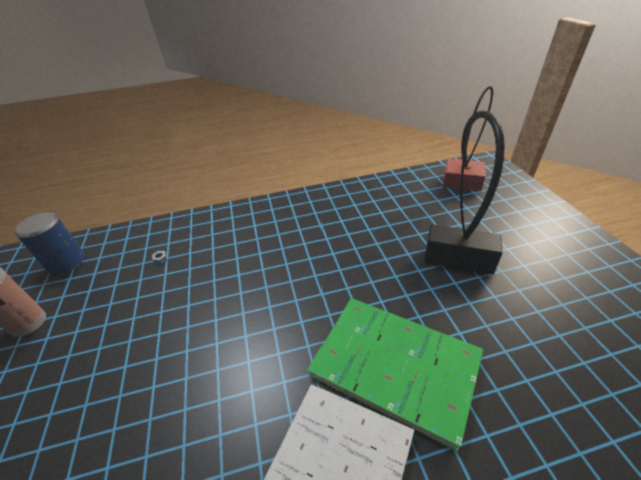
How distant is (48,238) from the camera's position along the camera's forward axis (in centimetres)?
65.9

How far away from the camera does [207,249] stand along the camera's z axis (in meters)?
0.742

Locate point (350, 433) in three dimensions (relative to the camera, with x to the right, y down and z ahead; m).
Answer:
(0.038, 0.248, 0.442)

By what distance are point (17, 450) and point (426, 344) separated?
585mm

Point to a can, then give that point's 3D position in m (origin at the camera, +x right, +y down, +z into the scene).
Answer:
(50,242), at (-0.519, 0.005, 0.665)

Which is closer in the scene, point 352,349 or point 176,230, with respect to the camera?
point 352,349

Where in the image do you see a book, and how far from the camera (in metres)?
(401, 370), 0.496 metres

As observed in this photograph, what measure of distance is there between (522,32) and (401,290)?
235.3 centimetres

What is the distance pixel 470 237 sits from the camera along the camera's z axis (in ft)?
2.085

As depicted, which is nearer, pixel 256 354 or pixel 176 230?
pixel 256 354

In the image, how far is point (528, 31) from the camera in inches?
84.27

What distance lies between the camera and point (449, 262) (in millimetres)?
654

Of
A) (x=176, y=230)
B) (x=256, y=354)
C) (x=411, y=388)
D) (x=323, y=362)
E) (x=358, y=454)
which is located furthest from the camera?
(x=176, y=230)

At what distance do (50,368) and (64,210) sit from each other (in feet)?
7.474

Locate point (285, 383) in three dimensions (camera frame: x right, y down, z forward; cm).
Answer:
(-5.1, 21.3, 51.2)

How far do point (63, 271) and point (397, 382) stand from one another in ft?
2.249

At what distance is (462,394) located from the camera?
1.530ft

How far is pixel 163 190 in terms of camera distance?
8.133 ft

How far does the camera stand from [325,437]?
0.440 meters
